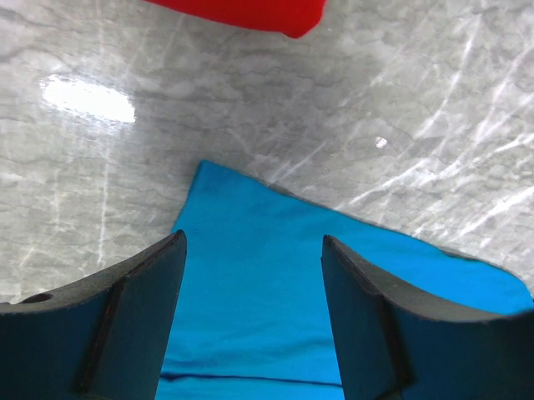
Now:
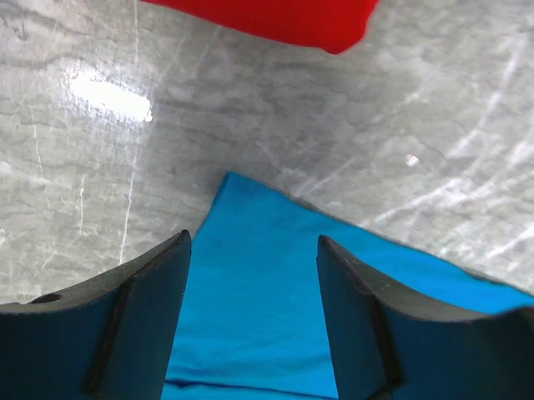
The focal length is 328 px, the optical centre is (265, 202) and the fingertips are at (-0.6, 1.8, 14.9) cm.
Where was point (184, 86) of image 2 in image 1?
[152, 76]
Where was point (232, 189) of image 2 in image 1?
[207, 178]
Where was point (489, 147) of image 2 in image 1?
[454, 127]
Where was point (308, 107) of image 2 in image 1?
[276, 93]
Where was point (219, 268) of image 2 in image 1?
[199, 258]
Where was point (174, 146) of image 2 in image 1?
[147, 136]
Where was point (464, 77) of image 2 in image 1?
[424, 58]
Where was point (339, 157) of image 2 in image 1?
[310, 142]
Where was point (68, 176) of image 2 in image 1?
[41, 171]
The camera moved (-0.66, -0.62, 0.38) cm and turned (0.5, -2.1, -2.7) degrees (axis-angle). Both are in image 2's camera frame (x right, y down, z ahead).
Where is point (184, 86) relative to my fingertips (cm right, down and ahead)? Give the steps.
Match in image 1: (152, 76)
Lens distortion: small
With the camera's turn undone = (152, 76) rotated by (-0.5, 2.1, 2.7) degrees = (172, 76)
Parallax in x = 172 - 184 = -12 px
Pixels from centre = 172 - 265 = -93 px
Depth = (focal length × move right - pixels from centre × move ahead) / parallax = (328 × (-0.66) - (-93) × 0.38) / (-12) = (-216.48 - (-35.34)) / (-12) = -181.14 / (-12) = 15.1 cm
Right of the camera = (x - centre x) × depth / focal length = (184 - 265) × 15.1 / 328 = -3.7 cm
Down from the camera = (y - centre y) × depth / focal length = (86 - 202) × 15.1 / 328 = -5.3 cm
Offset = (right, down, depth) - fingertips = (-3.7, -5.3, 15.1) - (-0.6, 1.8, 14.9) = (-3.1, -7.1, 0.2) cm
Would the fingertips close on that exact spot? no
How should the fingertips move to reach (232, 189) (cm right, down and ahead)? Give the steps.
Match in image 1: (207, 178)
Lens distortion: small
With the camera's turn undone = (207, 178) rotated by (-0.5, 2.1, 2.7) degrees = (220, 179)
Parallax in x = 220 - 232 = -12 px
Pixels from centre = 220 - 265 = -45 px
Depth = (focal length × move right - pixels from centre × move ahead) / parallax = (328 × (-0.66) - (-45) × 0.38) / (-12) = (-216.48 - (-17.1)) / (-12) = -199.38 / (-12) = 16.6 cm
Right of the camera = (x - centre x) × depth / focal length = (232 - 265) × 16.6 / 328 = -1.7 cm
Down from the camera = (y - centre y) × depth / focal length = (189 - 202) × 16.6 / 328 = -0.7 cm
Offset = (right, down, depth) - fingertips = (-1.7, -0.7, 16.6) - (-0.6, 1.8, 14.9) = (-1.1, -2.5, 1.7) cm
Would the fingertips close on that exact spot? no
